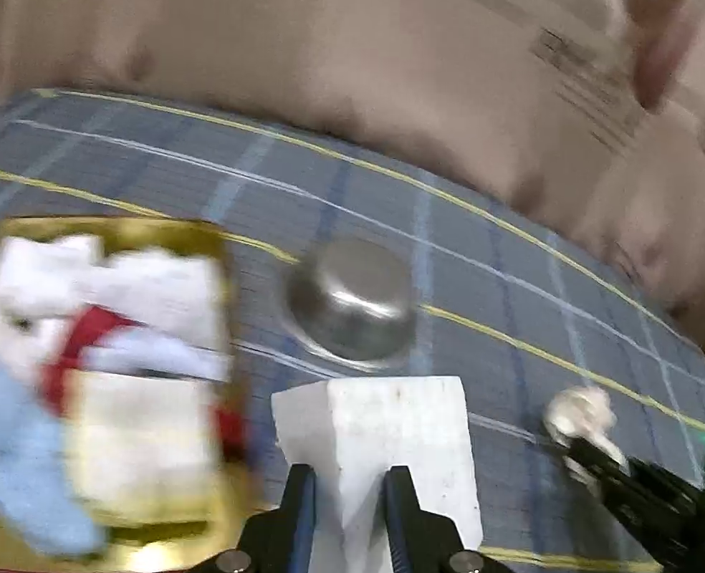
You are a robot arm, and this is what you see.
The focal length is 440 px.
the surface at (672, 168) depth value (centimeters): 52.5
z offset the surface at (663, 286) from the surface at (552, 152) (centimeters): 12.3
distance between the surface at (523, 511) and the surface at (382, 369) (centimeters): 15.5
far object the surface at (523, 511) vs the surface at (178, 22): surface at (178, 22)
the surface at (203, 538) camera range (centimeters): 19.4
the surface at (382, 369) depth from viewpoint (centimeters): 33.3
